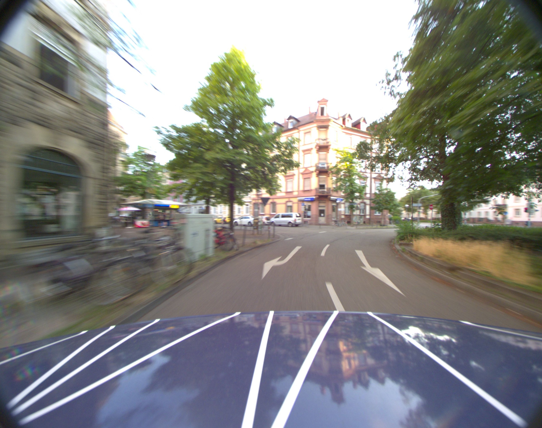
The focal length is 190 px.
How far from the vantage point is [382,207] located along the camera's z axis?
91.7ft

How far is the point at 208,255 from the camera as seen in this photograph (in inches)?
269

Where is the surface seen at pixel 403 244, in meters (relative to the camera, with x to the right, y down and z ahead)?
(6.82, 1.46, 9.90)

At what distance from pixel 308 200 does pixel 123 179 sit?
24185mm

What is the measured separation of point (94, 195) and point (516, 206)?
2532 inches

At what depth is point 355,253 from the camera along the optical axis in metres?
8.61

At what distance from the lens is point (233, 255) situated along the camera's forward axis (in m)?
7.64

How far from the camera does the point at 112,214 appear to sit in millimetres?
8286

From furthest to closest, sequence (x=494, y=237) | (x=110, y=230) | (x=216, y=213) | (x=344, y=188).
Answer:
(x=216, y=213), (x=344, y=188), (x=494, y=237), (x=110, y=230)

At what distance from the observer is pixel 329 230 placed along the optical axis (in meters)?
20.8

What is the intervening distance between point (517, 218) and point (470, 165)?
172 feet

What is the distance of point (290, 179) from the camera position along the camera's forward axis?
105 ft

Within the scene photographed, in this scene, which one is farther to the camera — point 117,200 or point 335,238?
point 335,238

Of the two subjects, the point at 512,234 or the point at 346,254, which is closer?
the point at 346,254

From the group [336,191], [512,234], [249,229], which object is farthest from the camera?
[336,191]

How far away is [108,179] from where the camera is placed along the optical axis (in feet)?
25.4

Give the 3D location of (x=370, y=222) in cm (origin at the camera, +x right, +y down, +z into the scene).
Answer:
(1689, 107, 3280)

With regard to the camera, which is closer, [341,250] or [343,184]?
[341,250]

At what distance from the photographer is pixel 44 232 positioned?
37.4ft

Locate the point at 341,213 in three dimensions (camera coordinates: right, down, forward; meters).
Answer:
(11.31, -0.38, 30.74)

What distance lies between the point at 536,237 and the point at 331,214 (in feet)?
69.1

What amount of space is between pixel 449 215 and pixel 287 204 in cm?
2215

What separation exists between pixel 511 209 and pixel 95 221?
6524 centimetres
